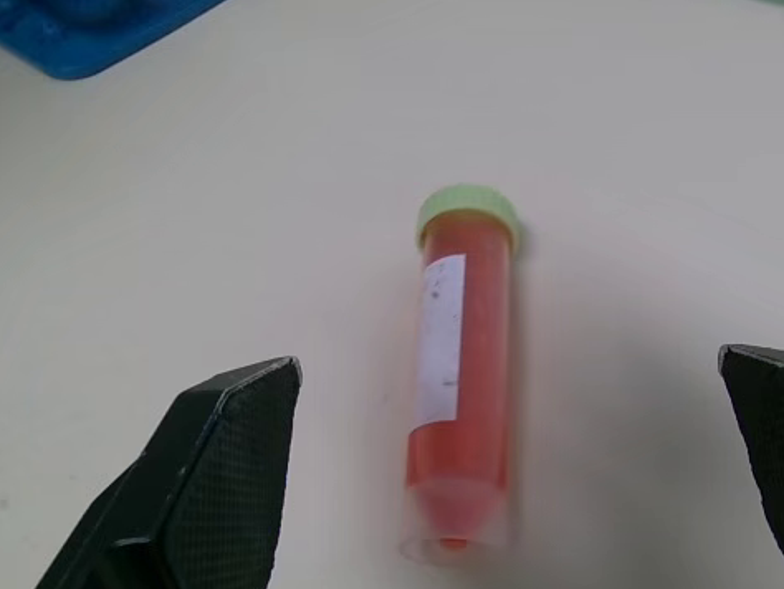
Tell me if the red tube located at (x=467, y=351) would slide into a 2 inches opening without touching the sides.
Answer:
Yes
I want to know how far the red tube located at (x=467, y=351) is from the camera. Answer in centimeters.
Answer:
Roughly 17.0 centimeters
